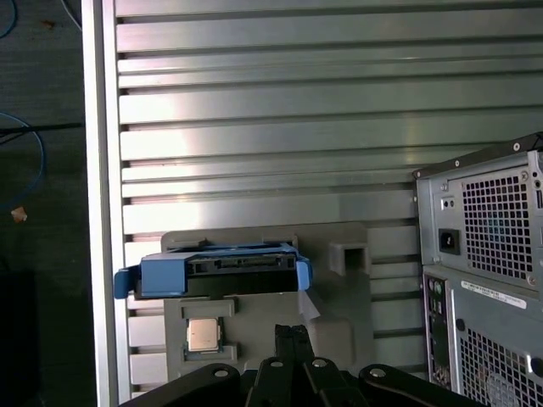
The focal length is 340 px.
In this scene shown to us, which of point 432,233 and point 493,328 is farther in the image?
point 432,233

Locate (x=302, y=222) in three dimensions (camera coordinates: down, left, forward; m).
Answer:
(0.016, -0.033, 0.361)

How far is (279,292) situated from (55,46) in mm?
1413

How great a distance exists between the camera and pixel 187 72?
0.36m

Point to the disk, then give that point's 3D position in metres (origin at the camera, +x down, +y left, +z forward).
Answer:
(219, 270), at (0.038, 0.032, 0.204)

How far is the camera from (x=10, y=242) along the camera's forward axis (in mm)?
1158

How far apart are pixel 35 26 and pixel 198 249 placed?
1.37m

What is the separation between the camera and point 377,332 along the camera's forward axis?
0.36 m

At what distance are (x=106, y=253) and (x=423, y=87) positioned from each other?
390 mm

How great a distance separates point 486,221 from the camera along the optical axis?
272 mm

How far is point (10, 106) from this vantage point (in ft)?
3.89

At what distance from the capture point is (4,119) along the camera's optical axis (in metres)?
1.18

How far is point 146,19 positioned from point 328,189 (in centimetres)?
27.4

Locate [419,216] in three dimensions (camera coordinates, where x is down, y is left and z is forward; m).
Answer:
(0.010, -0.157, 0.354)

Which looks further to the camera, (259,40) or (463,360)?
(259,40)

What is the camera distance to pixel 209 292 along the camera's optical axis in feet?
0.67

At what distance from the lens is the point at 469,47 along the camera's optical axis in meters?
0.37

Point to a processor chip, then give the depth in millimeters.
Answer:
(204, 333), 338 millimeters

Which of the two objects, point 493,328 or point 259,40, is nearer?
point 493,328
